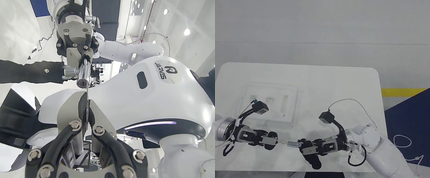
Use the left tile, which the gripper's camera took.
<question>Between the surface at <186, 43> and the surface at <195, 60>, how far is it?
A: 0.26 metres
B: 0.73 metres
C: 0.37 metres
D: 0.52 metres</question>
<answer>B: 0.73 metres</answer>
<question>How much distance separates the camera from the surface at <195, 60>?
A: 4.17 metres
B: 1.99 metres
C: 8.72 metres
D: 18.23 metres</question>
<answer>A: 4.17 metres</answer>
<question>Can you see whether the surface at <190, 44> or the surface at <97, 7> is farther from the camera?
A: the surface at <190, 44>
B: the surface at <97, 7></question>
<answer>A: the surface at <190, 44></answer>
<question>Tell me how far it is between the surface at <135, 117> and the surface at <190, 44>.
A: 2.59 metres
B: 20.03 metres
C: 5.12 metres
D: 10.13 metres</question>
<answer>C: 5.12 metres</answer>
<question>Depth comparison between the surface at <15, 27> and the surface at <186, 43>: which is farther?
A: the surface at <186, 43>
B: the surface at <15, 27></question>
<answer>A: the surface at <186, 43></answer>
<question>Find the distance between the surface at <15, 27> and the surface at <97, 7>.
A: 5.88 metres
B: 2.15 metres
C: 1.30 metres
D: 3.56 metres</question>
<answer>D: 3.56 metres</answer>
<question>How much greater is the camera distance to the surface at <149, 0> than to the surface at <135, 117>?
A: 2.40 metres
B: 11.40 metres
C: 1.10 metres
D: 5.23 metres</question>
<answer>D: 5.23 metres</answer>
